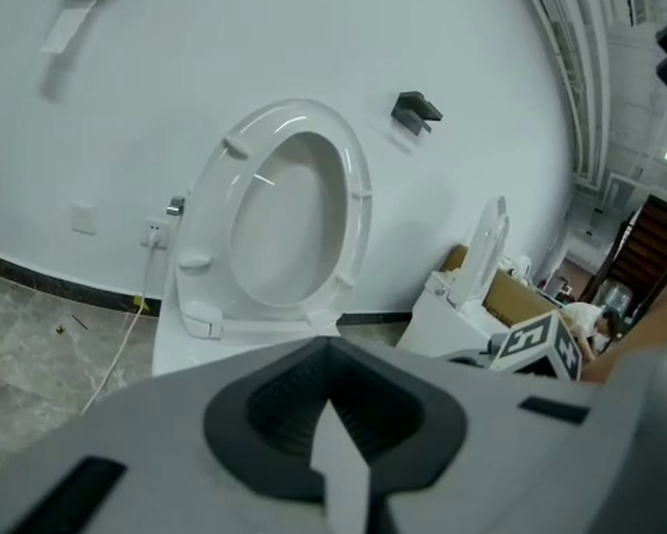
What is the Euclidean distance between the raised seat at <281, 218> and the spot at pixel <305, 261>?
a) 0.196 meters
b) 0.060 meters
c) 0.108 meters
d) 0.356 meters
c
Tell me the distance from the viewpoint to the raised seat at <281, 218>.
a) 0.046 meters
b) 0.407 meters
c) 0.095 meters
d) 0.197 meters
b
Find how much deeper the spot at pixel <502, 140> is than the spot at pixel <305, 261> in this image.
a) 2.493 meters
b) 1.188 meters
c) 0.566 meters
c
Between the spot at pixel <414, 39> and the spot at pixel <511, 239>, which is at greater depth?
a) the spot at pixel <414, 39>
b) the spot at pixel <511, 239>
b
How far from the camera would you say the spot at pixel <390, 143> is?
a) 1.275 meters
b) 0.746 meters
b
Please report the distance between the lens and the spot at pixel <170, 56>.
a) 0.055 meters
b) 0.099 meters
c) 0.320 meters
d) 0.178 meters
c
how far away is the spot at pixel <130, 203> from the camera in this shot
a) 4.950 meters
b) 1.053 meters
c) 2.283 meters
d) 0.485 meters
d
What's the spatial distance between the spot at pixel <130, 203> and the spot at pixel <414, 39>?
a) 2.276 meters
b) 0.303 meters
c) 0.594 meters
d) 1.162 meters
d
